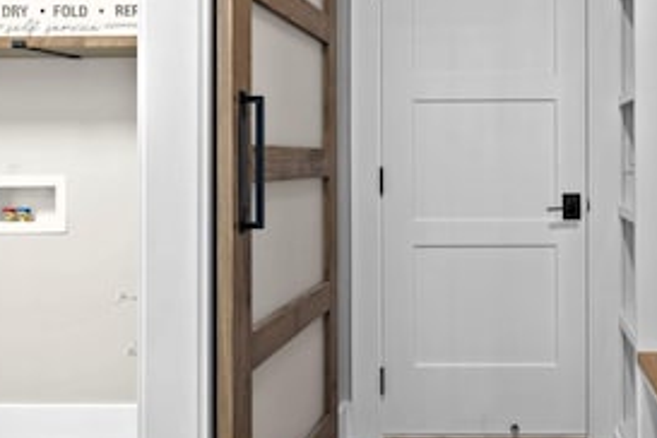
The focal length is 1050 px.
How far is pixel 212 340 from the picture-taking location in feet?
7.35

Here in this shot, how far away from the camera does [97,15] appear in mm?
3487

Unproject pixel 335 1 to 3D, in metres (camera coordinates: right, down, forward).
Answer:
(0.03, -0.77, 3.71)

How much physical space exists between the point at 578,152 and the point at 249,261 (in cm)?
198

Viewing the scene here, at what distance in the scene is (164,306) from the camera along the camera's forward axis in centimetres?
220

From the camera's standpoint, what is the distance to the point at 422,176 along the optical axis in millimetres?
4066

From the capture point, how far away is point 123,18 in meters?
3.48

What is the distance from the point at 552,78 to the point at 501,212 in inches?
21.9

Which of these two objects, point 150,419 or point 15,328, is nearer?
point 150,419

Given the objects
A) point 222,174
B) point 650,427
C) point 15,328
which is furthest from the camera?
point 15,328

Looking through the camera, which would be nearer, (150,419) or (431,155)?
(150,419)

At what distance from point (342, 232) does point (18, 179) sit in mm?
1146

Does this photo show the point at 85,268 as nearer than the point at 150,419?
No

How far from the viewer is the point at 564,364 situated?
4.03 m

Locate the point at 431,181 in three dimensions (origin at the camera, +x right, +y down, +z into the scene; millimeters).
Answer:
(399, -144, 4065)

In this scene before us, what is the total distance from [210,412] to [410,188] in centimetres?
198

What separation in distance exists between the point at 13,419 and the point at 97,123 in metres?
1.03

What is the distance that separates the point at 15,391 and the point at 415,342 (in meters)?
1.41

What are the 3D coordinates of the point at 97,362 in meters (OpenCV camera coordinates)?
(-0.76, 0.47, 3.77)

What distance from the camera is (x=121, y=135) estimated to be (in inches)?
145

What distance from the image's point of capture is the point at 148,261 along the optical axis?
2.21 m

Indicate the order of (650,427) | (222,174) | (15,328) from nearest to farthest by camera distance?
(222,174), (650,427), (15,328)

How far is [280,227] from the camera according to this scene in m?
2.79
